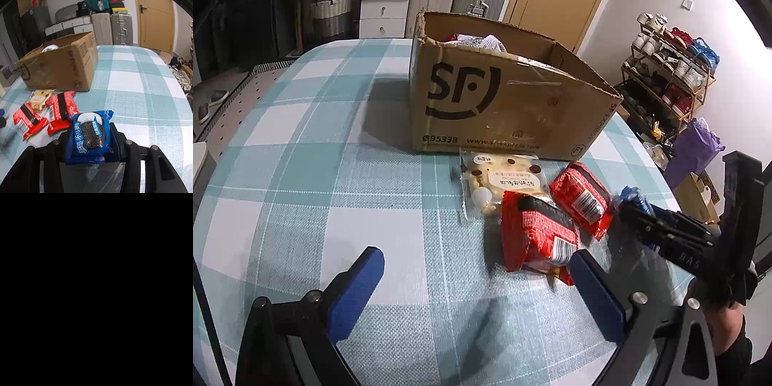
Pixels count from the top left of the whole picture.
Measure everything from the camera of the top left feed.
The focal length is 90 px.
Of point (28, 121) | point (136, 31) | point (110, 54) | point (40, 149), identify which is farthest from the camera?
point (136, 31)

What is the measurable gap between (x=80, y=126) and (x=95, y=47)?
0.724ft

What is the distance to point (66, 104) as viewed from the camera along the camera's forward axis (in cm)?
13.9

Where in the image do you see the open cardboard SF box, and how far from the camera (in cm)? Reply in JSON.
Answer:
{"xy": [61, 66], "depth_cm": 14.8}

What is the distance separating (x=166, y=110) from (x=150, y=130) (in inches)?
2.35

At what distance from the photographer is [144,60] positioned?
10.58 inches

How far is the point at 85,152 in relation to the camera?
0.261 ft

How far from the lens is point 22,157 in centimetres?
4.3

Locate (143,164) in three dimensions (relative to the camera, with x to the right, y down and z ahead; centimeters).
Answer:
(6.4, 8.8, 8.3)

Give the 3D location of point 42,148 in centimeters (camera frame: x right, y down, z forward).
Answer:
(-5.1, 4.9, 6.4)

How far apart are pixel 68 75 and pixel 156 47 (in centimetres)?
232.8

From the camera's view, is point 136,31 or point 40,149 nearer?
point 40,149

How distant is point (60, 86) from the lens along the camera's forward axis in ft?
0.612

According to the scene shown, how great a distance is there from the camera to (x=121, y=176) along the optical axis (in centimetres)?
7.8

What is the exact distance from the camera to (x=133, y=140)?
0.365ft

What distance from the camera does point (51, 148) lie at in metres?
0.060

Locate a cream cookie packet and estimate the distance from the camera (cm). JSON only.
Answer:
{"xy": [38, 99], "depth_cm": 17.3}

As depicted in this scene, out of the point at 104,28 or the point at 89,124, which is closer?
the point at 89,124

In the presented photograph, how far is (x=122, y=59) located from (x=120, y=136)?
264 millimetres

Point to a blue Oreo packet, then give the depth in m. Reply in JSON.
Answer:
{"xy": [90, 133], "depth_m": 0.091}
